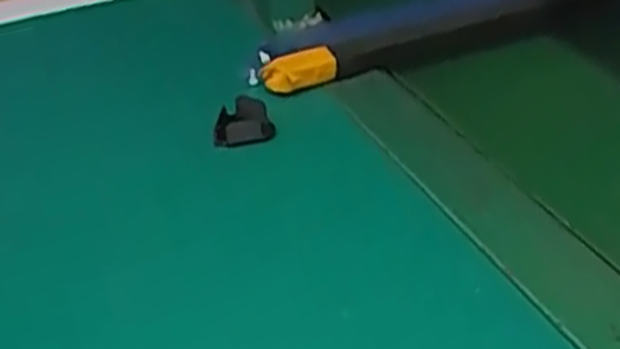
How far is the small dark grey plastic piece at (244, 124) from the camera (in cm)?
55.6
